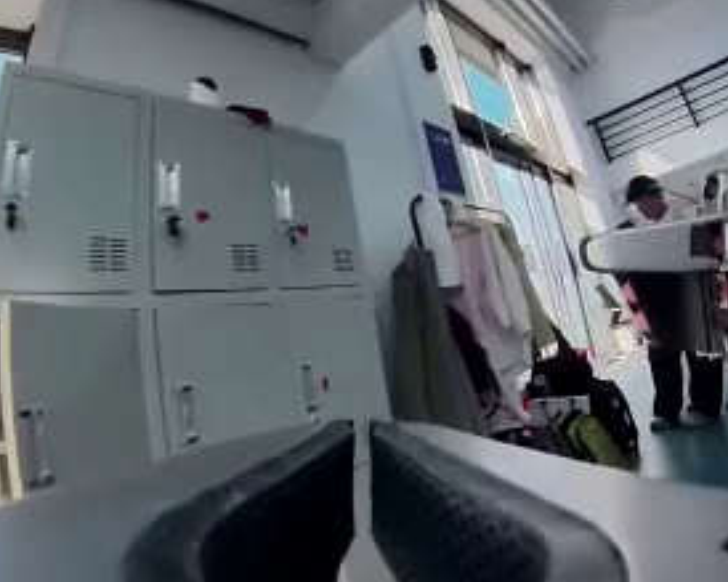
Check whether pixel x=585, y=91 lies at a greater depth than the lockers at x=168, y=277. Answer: yes
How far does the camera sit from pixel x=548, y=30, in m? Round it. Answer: around 4.97 m
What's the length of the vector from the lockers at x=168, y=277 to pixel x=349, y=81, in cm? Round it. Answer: around 165 cm
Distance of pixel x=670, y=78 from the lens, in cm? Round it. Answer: around 480 cm
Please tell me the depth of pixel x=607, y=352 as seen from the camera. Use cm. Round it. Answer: around 462 cm
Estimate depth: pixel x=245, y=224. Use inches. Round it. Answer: around 34 in
